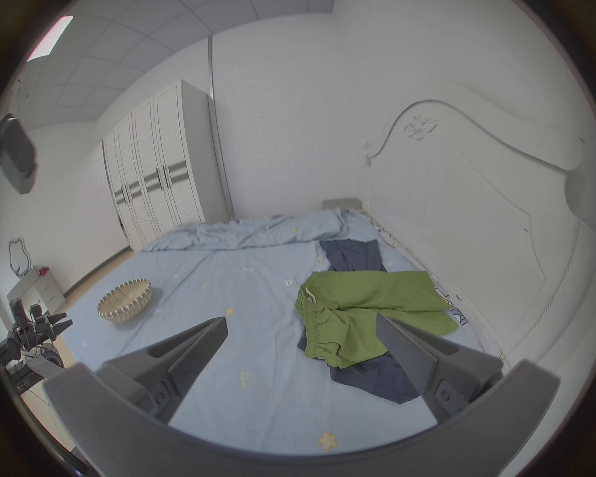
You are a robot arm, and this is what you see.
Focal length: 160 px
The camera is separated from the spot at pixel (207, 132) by 146 centimetres.
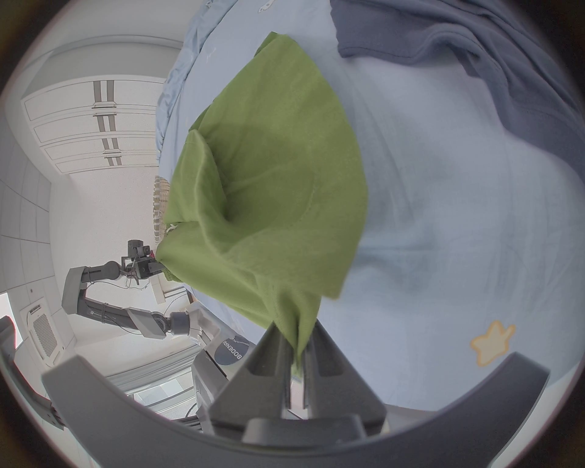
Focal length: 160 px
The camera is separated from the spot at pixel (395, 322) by 9 centimetres.
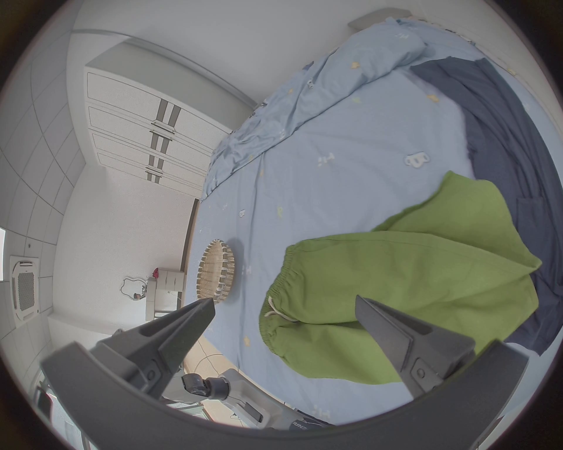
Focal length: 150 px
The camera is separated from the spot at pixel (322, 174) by 39 centimetres.
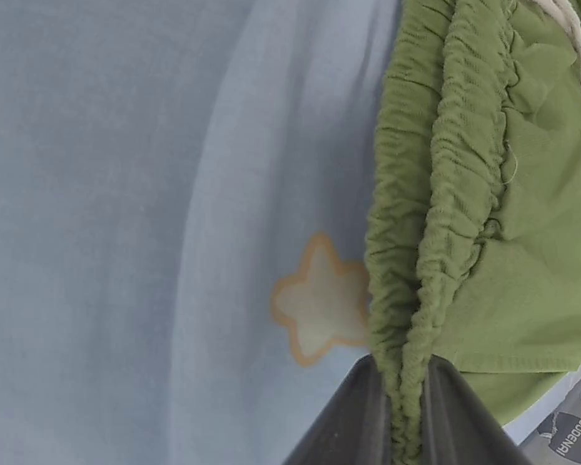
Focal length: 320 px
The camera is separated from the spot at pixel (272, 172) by 8 centimetres.
